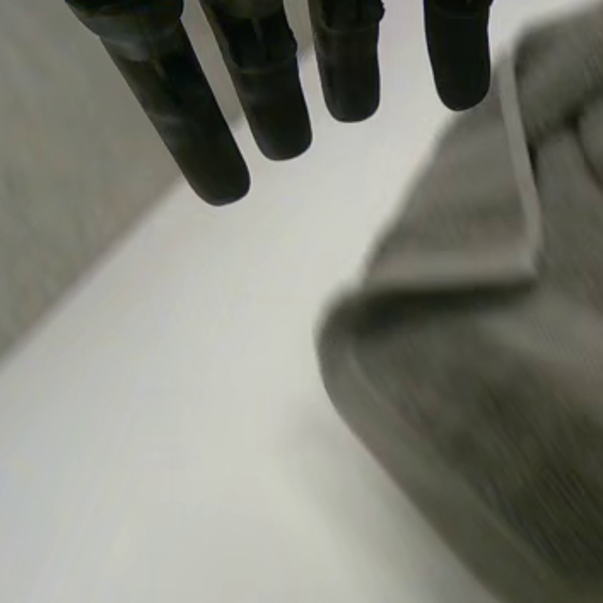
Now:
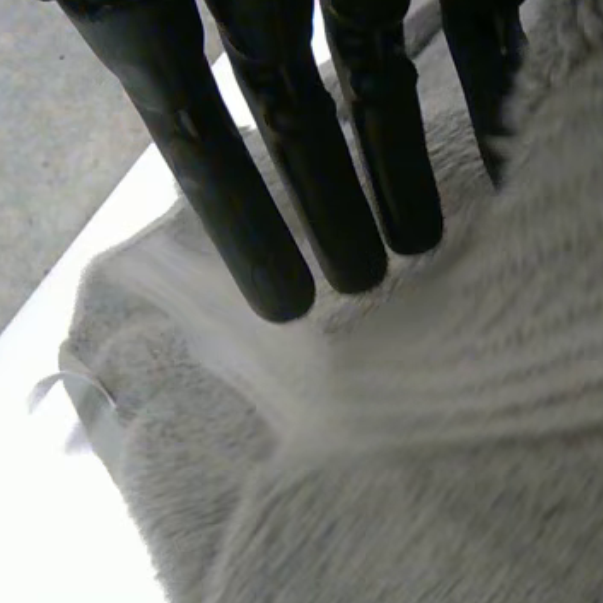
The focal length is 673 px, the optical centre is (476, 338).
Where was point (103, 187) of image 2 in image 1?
[139, 196]
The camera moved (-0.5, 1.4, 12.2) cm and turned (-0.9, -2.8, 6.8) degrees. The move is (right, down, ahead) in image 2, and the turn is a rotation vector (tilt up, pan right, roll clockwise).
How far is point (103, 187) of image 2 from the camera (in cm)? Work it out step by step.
Match in image 1: (139, 196)
Lens distortion: small
Without the rotation = (139, 196) rotated by (0.9, 2.8, -6.8) degrees = (164, 227)
Shift in x = 164 - 103 = 61 px
Pixels from centre = 164 - 476 = -312 px
Depth = (focal length * move right - pixels from centre * move ahead) / shift = (673 * (-0.5) - (-312) * 12.2) / 61 = (-336.5 - (-3806.4)) / 61 = 3469.9 / 61 = 56.9 cm
